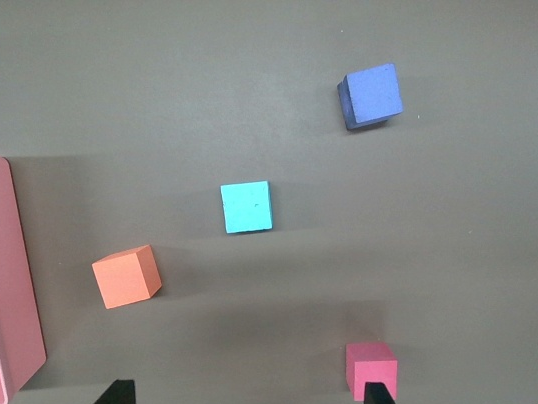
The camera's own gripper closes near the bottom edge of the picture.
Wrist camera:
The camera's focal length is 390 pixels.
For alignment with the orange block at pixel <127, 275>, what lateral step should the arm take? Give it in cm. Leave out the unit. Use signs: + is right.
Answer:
-17.9
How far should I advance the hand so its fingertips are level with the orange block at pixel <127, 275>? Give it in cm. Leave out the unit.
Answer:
32.7
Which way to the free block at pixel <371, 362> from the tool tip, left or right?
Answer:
right
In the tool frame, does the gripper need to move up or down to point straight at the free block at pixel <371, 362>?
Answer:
down
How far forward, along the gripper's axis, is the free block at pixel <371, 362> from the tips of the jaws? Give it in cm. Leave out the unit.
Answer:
34.8
